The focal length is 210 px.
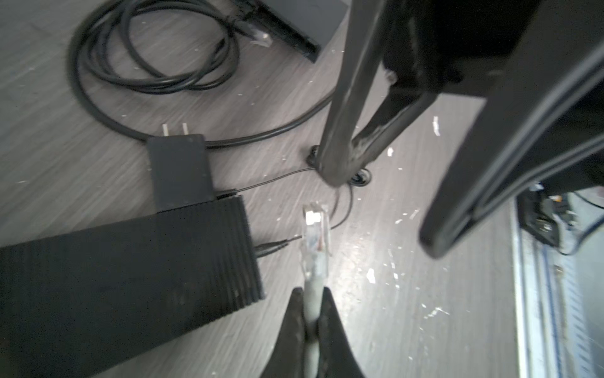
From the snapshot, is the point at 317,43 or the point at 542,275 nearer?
the point at 317,43

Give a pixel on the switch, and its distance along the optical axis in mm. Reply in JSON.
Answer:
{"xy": [131, 268], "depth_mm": 114}

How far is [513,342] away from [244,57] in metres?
0.41

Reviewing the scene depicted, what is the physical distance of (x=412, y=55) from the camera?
8.5cm

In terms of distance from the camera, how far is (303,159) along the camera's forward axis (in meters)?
0.21

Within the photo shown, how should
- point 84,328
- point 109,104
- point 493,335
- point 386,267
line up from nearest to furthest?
point 84,328
point 109,104
point 386,267
point 493,335

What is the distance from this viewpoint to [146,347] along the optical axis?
0.11 m

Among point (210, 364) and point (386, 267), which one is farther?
point (386, 267)

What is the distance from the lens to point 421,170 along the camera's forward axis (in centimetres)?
26.9

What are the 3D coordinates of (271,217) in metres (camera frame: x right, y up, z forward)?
(-0.032, -0.029, 0.178)

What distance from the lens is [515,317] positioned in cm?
24.5

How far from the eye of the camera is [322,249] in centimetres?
7.9

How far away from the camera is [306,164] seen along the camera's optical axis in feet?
0.69

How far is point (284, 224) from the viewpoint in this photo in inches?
7.11

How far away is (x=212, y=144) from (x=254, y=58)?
0.11 metres

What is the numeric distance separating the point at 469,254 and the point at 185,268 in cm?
29.5

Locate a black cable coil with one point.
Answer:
[147, 59]

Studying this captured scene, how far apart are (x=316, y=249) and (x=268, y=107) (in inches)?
6.71

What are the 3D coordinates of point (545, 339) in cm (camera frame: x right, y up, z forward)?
(28.0, -17.7, 24.9)
